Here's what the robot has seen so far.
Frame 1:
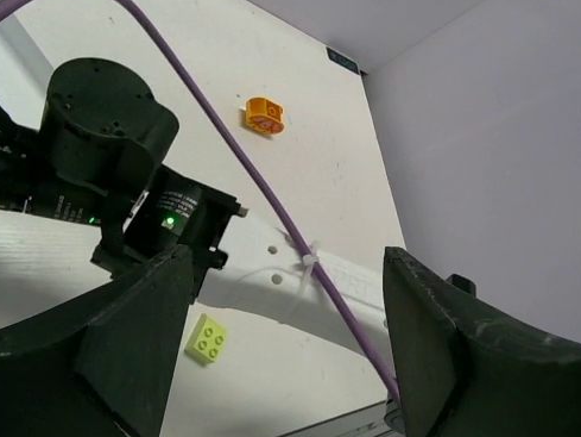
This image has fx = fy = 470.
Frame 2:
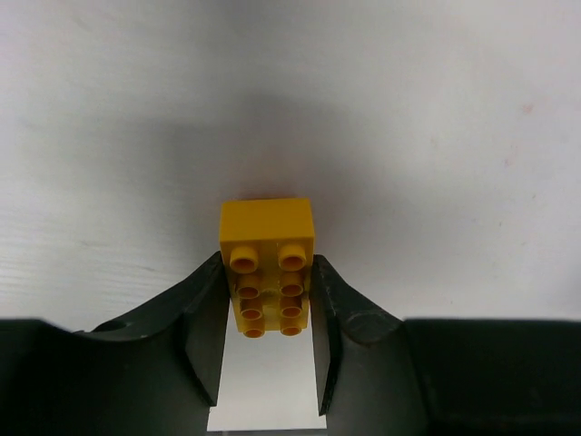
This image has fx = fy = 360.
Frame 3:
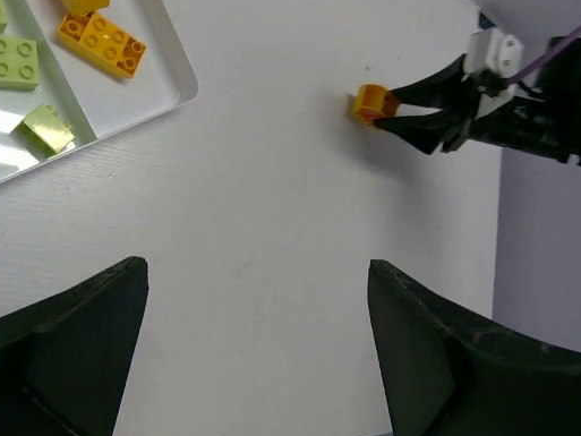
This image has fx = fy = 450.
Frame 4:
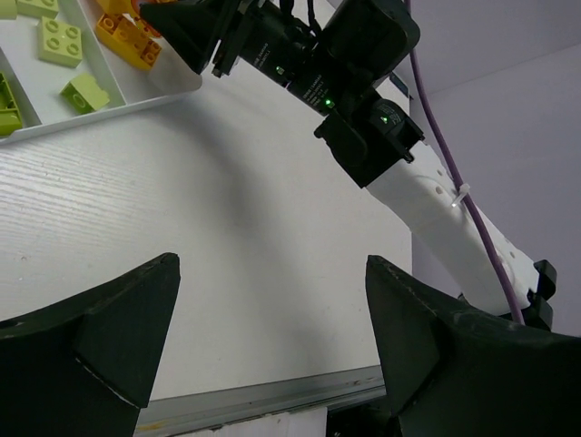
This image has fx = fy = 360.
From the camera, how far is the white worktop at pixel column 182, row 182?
~16.8 in
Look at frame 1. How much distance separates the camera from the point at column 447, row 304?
~3.7 in
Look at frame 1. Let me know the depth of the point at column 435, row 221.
~37.3 in
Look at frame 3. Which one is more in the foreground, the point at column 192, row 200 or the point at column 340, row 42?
the point at column 192, row 200
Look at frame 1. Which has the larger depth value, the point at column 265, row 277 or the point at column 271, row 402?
the point at column 271, row 402
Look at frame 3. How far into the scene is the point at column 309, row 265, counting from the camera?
~20.3 in
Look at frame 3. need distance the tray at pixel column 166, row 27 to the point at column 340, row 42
~9.7 in
